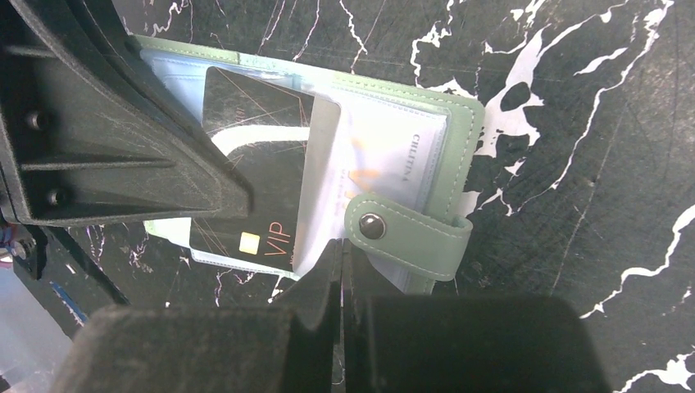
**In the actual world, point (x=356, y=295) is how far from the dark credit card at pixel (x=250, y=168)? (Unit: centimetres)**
It's about 9.0 cm.

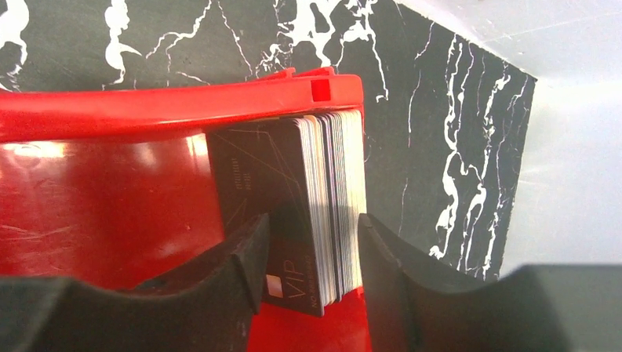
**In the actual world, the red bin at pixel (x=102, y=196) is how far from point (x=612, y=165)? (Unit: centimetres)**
It's about 38.5 cm.

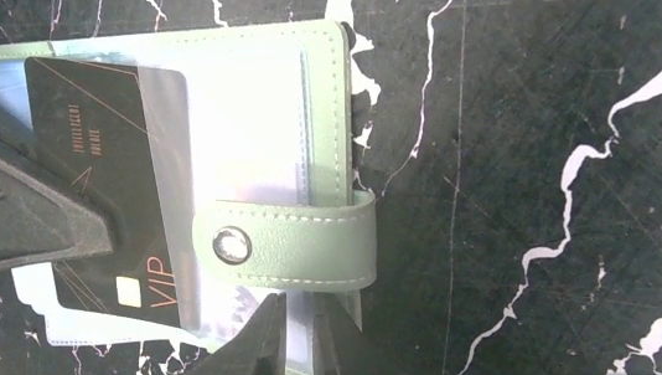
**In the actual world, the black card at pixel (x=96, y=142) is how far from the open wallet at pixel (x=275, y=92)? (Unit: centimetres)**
It's about 6.4 cm.

